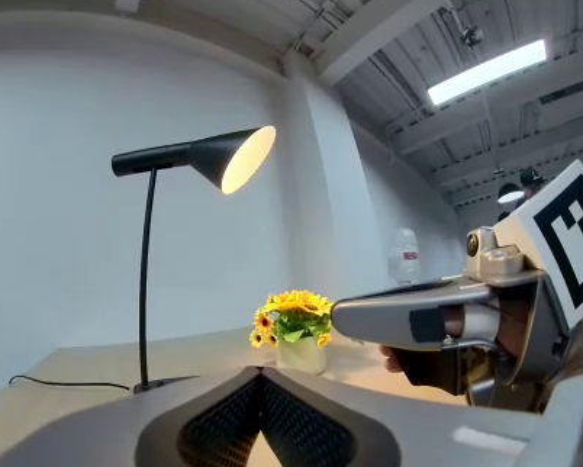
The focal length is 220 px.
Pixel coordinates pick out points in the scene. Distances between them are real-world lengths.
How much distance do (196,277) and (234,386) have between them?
3.148 feet

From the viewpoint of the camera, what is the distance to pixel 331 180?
4.921 ft

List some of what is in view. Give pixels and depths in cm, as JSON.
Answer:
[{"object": "shade", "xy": [238, 157], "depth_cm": 36.2}]

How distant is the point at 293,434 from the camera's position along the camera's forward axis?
0.222 ft

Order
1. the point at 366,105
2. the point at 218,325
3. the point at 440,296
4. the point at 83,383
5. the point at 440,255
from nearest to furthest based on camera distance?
the point at 440,296, the point at 83,383, the point at 218,325, the point at 366,105, the point at 440,255

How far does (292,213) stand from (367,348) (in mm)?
1092

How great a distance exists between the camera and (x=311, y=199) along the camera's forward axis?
1516 mm

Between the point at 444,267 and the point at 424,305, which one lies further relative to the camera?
the point at 444,267

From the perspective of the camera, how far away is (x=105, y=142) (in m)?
0.791

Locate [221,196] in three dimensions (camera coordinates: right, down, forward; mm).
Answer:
(-378, -208, 1150)

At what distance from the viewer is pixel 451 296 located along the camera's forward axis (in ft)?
0.367

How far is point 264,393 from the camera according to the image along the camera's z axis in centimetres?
8.9

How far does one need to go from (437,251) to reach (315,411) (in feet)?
16.067

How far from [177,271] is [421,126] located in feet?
14.499

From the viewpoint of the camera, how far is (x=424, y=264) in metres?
3.343

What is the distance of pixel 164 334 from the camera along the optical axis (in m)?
0.760

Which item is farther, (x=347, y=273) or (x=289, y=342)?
(x=347, y=273)

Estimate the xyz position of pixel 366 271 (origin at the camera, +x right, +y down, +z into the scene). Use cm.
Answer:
(50.9, 25.2, 145.2)
